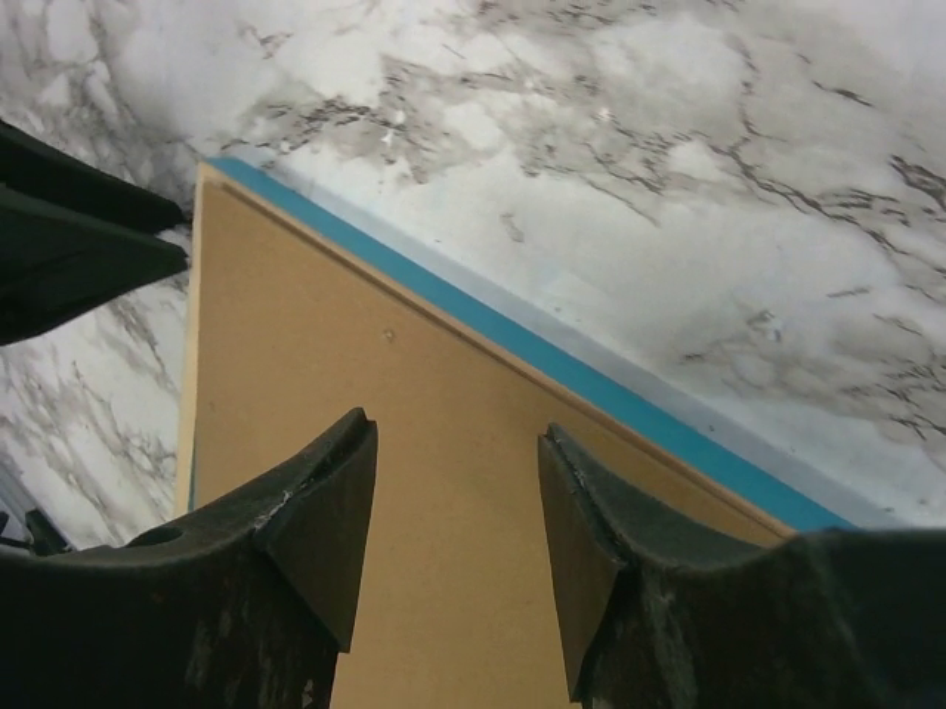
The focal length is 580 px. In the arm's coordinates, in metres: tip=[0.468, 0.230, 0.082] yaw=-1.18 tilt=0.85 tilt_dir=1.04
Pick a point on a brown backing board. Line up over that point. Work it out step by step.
Brown backing board: pixel (311, 336)
Spot straight below the gripper: (536, 393)
Gap right in the image ≈ -0.102 m
Gap up in the image ≈ 0.010 m
Image right, in the arm's axes = (cos(yaw), sin(yaw)) = (cos(-1.18), sin(-1.18)) = (0.381, -0.925)
Image up, in the arm's axes = (-sin(yaw), cos(yaw)) = (0.925, 0.381)
Move = gap right * image right + gap up * image up = -0.102 * (0.381, -0.925) + 0.010 * (0.925, 0.381) = (-0.030, 0.098) m
Target = tip + move = (0.468, 0.230) + (-0.030, 0.098) = (0.438, 0.328) m
Distance to move = sqrt((-0.030)^2 + 0.098^2) = 0.102 m
Lined up before moving (within 0.02 m)? 0.102 >= 0.02, so no
